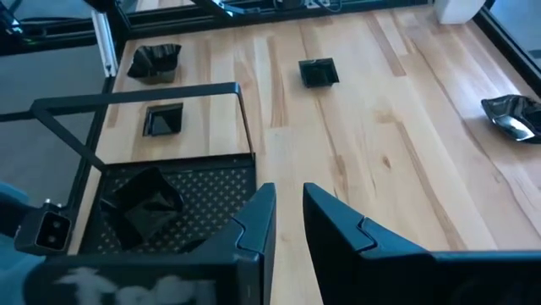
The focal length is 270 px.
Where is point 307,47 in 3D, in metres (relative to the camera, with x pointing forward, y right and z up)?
(0.545, 0.075, 0.208)

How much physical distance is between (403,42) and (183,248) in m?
0.534

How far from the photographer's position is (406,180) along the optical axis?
38.0 centimetres

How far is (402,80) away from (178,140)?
397mm

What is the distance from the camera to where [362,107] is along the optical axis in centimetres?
45.4

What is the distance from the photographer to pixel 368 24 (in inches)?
22.51

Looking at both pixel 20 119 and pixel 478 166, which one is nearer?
pixel 478 166

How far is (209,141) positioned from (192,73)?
0.170 metres

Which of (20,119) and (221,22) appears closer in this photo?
(221,22)

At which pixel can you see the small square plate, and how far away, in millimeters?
[319,72], 488 millimeters

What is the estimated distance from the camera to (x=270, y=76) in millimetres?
506

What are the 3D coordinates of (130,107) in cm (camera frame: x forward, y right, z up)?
(49.0, -24.9, 8.0)

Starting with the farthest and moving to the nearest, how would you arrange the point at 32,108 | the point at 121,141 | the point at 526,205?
1. the point at 121,141
2. the point at 526,205
3. the point at 32,108

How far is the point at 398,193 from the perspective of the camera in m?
0.370

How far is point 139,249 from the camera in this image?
13.84 inches

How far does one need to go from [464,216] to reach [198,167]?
367 millimetres

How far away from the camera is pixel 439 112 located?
1.436ft

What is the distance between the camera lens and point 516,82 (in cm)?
45.9
